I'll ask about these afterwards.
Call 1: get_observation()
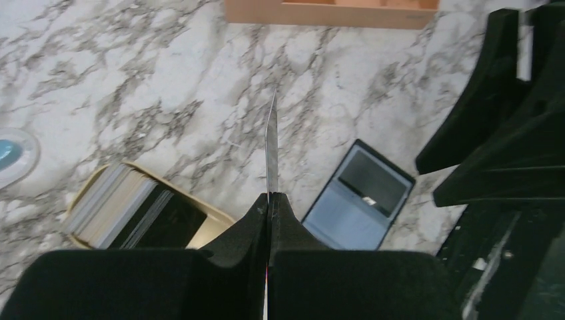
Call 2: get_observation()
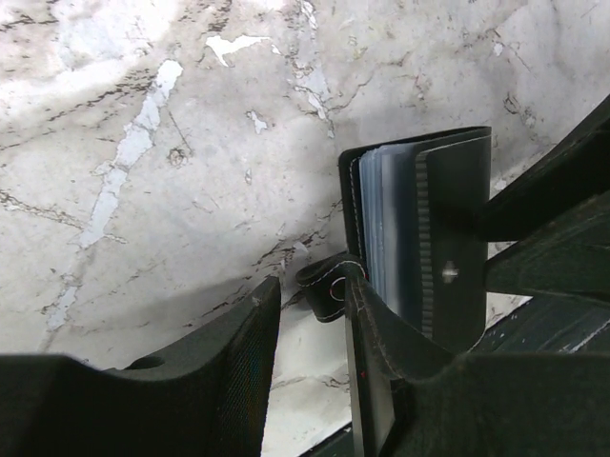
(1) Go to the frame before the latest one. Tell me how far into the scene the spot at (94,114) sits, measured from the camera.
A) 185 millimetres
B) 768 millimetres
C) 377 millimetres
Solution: C) 377 millimetres
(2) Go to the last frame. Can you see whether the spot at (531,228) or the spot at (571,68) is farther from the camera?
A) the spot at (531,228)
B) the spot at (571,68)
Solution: B) the spot at (571,68)
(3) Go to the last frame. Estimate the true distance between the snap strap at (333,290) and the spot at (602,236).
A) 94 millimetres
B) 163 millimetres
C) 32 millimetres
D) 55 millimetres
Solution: A) 94 millimetres
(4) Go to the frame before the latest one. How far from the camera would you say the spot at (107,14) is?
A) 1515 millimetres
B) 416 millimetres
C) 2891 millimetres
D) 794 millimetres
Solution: B) 416 millimetres
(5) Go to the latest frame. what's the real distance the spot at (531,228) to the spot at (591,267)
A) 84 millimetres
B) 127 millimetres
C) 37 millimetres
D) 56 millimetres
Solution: C) 37 millimetres
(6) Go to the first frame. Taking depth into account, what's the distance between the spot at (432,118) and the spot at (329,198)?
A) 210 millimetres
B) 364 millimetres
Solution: A) 210 millimetres
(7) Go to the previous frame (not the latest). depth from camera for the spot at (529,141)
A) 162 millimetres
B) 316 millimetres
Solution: A) 162 millimetres
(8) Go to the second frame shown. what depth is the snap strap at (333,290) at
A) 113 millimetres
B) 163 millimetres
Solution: B) 163 millimetres
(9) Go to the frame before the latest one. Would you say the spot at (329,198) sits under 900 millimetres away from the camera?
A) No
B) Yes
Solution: B) Yes
